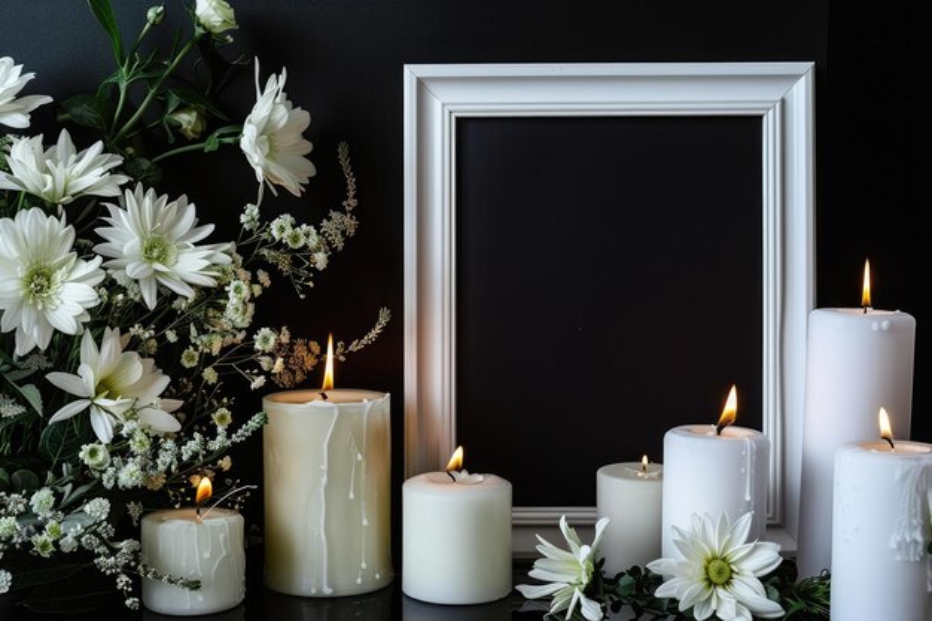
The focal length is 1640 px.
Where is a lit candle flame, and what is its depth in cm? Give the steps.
Position in the image: (328, 367)
Opposite edges: (326, 389), (331, 334)
Size in pixels = sqrt((331 - 326)^2 + (389 - 334)^2) = 55 px
Physical size ≈ 3.8 cm
Depth = focal length * physical size / size in pixels = 1640 * 3.8 / 55 = 113.3 cm
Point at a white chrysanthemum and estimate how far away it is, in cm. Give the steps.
Position in the image: (160, 244)
Opposite edges: (104, 218), (215, 276)
Size in pixels = sqrt((215 - 104)^2 + (276 - 218)^2) = 125 px
Physical size ≈ 7.9 cm
Depth = focal length * physical size / size in pixels = 1640 * 7.9 / 125 = 103.6 cm
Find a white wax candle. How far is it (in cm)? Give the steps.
Position in the image: (849, 404)
Opposite edges: (801, 574), (876, 311)
Size in pixels = sqrt((876 - 801)^2 + (574 - 311)^2) = 273 px
Physical size ≈ 17.6 cm
Depth = focal length * physical size / size in pixels = 1640 * 17.6 / 273 = 105.7 cm
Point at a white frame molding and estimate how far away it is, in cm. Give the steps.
Position in the image: (609, 99)
Opposite edges: (408, 241), (810, 215)
Size in pixels = sqrt((810 - 408)^2 + (241 - 215)^2) = 403 px
Physical size ≈ 28.6 cm
Depth = focal length * physical size / size in pixels = 1640 * 28.6 / 403 = 116.4 cm
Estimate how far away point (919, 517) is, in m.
0.956
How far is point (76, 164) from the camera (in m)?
1.032
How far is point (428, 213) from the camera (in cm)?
117.0
